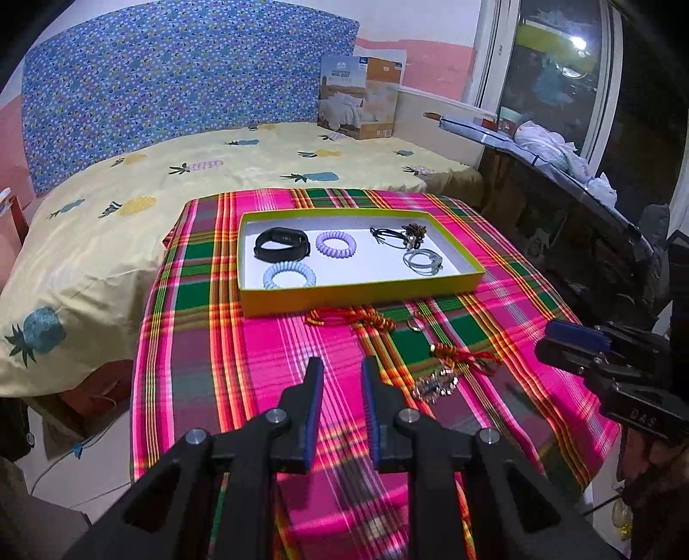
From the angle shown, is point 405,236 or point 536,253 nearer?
point 405,236

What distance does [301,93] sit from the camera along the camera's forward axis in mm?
1251

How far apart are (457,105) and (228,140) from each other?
1.21 metres

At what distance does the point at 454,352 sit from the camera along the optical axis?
233 millimetres

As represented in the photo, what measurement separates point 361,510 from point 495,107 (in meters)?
1.71

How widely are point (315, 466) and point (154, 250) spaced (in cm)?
45.5

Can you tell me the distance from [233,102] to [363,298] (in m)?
1.42

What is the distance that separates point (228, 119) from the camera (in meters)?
1.10

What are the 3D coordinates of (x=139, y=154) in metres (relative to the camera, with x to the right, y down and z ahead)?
(-0.903, -0.634, 0.802)

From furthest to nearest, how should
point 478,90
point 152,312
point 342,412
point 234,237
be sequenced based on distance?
point 478,90 > point 234,237 > point 152,312 > point 342,412

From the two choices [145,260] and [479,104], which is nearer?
[145,260]

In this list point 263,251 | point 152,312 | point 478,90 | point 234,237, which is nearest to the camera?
point 152,312

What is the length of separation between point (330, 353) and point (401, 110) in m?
1.65

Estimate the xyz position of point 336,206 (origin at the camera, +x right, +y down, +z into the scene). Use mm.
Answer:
(-8, -150, 426)

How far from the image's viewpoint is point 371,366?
4.36 inches

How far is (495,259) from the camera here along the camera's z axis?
39.0 cm

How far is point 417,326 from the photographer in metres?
0.26

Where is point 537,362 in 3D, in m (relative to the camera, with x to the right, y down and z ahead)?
(0.228, 0.078, 0.239)

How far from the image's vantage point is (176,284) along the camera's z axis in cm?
24.6

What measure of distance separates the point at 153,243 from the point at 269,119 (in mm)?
1259

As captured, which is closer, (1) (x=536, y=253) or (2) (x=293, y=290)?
(2) (x=293, y=290)

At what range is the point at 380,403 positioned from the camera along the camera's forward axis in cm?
8.7

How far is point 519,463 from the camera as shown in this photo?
0.05 m
